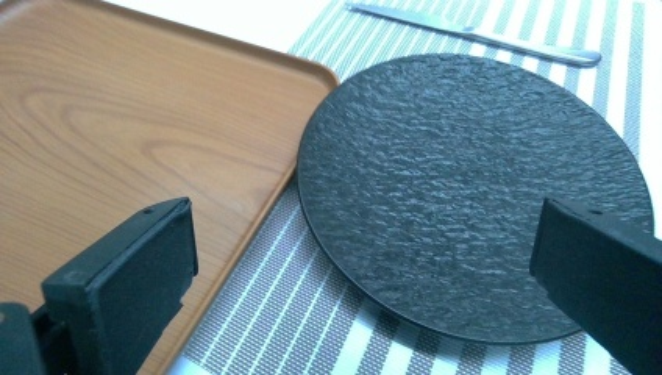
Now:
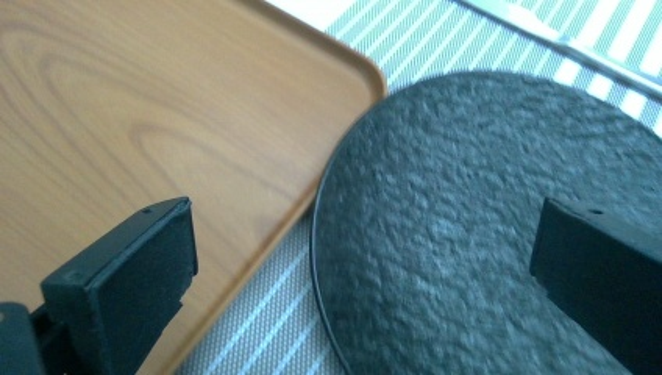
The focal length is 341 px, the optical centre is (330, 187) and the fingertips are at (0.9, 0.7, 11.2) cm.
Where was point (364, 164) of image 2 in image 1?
[331, 134]
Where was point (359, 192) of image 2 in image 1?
[331, 155]
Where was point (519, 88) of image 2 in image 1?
[438, 64]
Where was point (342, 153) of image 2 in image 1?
[312, 129]
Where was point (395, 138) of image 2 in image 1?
[351, 113]
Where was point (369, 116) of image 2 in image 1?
[327, 100]
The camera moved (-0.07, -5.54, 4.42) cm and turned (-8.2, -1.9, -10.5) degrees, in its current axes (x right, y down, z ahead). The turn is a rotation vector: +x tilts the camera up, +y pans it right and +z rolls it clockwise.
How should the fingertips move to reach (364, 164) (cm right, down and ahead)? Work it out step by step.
Same point in image 1: (331, 134)
Lens distortion: small
Corrected for the turn = (331, 134) rotated by (8.2, 1.9, 10.5) degrees = (357, 85)
Disparity in y = 85 − 164 = -79 px
Pixels from centre = 85 − 187 = -102 px
Depth = (focal length × move down − pixels from centre × move ahead) / disparity = (341 × (-5.54) − (-102) × 4.42) / (-79) = (-1889.14 − (-450.84)) / (-79) = -1438.3 / (-79) = 18.2 cm
Right of the camera = (x − centre x) × depth / focal length = (364 − 330) × 18.2 / 341 = 1.8 cm
Down from the camera = (y − centre y) × depth / focal length = (164 − 187) × 18.2 / 341 = -1.2 cm
From the fingertips = (right, down, depth) − fingertips = (1.8, -1.2, 18.2) − (0.9, 0.7, 11.2) = (0.9, -1.9, 7.0) cm
Between the fingers? no
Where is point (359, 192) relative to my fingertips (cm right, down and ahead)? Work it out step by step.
Same point in image 1: (331, 155)
Lens distortion: small
Corrected for the turn = (331, 155) rotated by (8.2, 1.9, 10.5) degrees = (353, 107)
Disparity in y = 107 − 192 = -85 px
Pixels from centre = 107 − 187 = -80 px
Depth = (focal length × move down − pixels from centre × move ahead) / disparity = (341 × (-5.54) − (-80) × 4.42) / (-85) = (-1889.14 − (-353.6)) / (-85) = -1535.54 / (-85) = 18.1 cm
Right of the camera = (x − centre x) × depth / focal length = (359 − 330) × 18.1 / 341 = 1.5 cm
Down from the camera = (y − centre y) × depth / focal length = (192 − 187) × 18.1 / 341 = 0.3 cm
From the fingertips = (right, down, depth) − fingertips = (1.5, 0.3, 18.1) − (0.9, 0.7, 11.2) = (0.6, -0.4, 6.9) cm
Between the fingers? no
